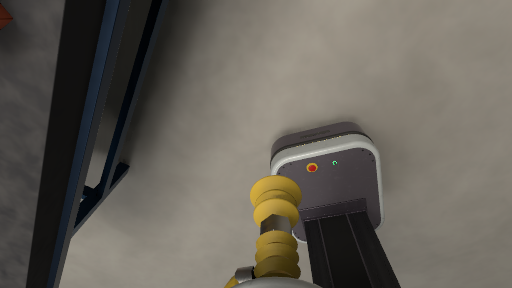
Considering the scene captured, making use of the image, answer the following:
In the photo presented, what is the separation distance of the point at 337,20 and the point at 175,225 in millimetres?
1510

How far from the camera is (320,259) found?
1.037 m

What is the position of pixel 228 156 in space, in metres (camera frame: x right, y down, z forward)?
(-0.152, 0.069, 1.399)

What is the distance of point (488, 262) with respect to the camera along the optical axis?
1.689m

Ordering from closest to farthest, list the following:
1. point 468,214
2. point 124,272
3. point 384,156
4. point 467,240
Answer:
point 384,156 < point 468,214 < point 467,240 < point 124,272

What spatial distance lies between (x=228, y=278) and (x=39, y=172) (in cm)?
173.8

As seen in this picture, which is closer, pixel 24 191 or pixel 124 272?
pixel 24 191

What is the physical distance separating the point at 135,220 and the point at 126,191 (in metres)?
0.245

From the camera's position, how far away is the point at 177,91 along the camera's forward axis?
48.64 inches

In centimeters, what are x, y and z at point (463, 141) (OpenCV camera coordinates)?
(105.3, -1.3, 128.1)

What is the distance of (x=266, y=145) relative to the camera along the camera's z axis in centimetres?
135.3

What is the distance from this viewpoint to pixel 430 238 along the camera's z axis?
1613mm

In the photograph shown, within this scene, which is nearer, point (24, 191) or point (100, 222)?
point (24, 191)

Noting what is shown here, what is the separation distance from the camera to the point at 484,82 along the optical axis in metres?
1.138

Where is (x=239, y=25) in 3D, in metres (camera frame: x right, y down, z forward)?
(-0.071, -0.507, 1.080)

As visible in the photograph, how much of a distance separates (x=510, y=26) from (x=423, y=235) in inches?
47.51

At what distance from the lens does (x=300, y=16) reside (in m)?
1.051

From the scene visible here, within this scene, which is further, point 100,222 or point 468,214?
point 100,222

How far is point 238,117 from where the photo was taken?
4.213 ft

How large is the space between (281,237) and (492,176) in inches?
71.27

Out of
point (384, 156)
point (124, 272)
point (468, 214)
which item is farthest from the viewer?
point (124, 272)

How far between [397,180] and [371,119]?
0.427 m

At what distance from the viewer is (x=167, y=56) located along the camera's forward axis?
115.8 cm
